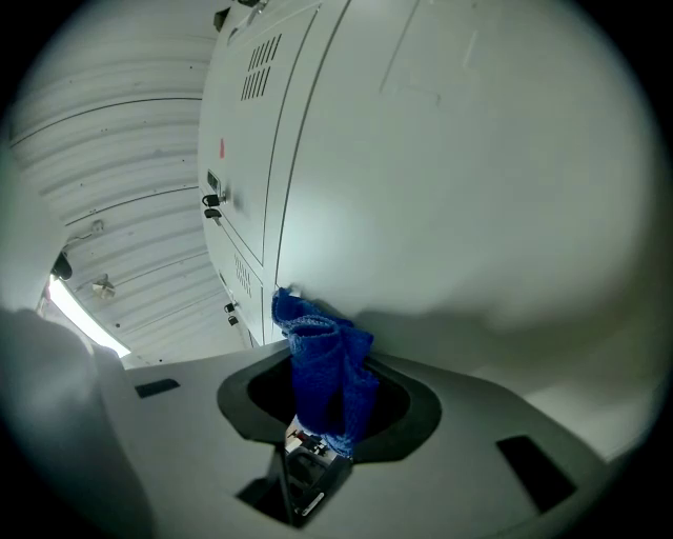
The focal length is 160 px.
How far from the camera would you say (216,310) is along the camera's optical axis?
2044mm

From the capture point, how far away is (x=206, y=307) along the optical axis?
1.875 m

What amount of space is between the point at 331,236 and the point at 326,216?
0.012 meters

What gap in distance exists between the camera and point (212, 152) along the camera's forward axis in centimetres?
21.3

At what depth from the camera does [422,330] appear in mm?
72

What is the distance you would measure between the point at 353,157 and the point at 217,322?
3068mm

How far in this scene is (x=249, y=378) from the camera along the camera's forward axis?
0.190 ft

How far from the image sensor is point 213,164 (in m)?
0.221

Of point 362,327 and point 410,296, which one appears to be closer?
point 410,296

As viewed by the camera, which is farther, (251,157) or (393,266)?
(251,157)

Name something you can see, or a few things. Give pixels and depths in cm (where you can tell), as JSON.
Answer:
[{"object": "pale door", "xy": [442, 158], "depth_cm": 4.5}, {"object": "cloth", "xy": [321, 337]}]

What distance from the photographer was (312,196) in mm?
92

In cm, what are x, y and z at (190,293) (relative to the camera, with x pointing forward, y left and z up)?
(155.7, 179.6, -33.9)

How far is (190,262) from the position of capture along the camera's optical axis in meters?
1.375

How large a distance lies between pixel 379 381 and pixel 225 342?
12.267 ft

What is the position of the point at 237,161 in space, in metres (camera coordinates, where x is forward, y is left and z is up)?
(0.150, 0.116, 0.123)

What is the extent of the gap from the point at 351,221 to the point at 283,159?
2.87 inches

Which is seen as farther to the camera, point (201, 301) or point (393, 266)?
point (201, 301)
